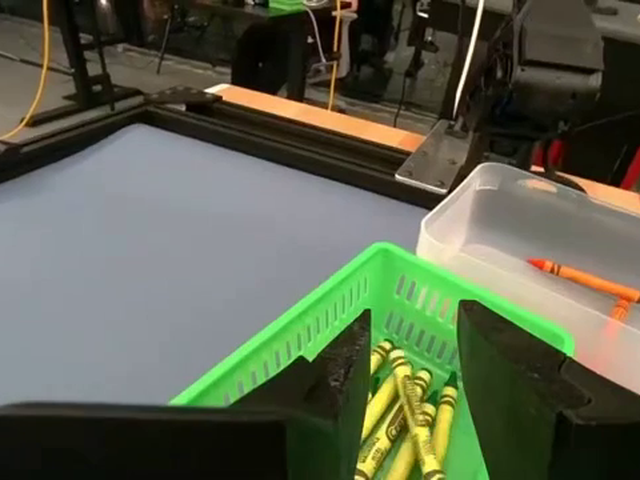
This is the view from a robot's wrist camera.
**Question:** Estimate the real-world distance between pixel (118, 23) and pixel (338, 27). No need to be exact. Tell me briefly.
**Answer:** ~226cm

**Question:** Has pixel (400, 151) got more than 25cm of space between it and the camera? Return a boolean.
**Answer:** true

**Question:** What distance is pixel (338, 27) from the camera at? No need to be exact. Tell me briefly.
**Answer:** It's about 203cm away.

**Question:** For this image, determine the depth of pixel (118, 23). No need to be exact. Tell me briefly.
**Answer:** It's roughly 346cm from the lens.

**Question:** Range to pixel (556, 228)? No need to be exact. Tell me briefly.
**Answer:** Roughly 31cm.

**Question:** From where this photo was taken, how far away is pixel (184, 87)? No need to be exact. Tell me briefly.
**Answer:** Depth: 52cm.

